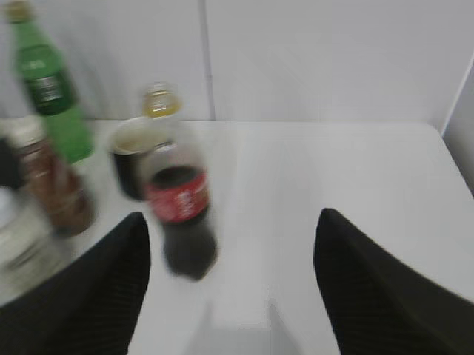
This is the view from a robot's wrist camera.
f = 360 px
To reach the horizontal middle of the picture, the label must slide right.
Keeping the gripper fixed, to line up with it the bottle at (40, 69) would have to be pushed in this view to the right.
